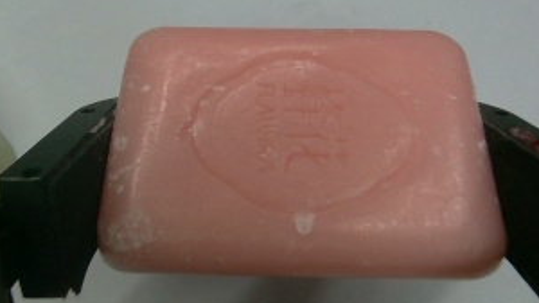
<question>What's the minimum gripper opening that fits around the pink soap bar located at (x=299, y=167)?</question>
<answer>That'd be about 4.8 centimeters.</answer>
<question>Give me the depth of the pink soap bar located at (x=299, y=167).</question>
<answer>It's about 7.1 centimeters away.</answer>
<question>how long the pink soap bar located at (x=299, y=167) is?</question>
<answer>Probably 7.2 centimeters.</answer>
